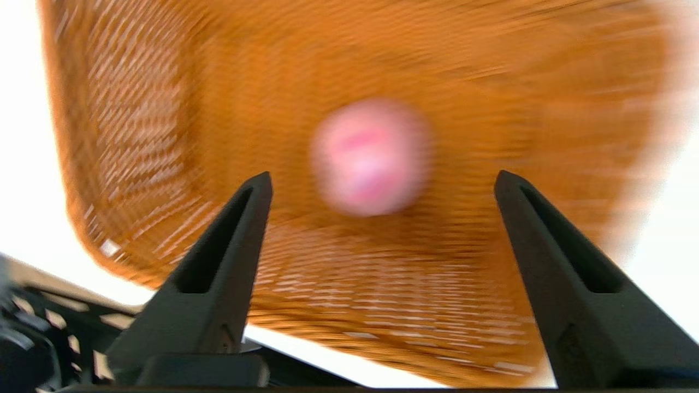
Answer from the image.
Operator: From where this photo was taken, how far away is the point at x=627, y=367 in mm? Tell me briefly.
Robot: The camera is 63 millimetres from the point at x=627, y=367.
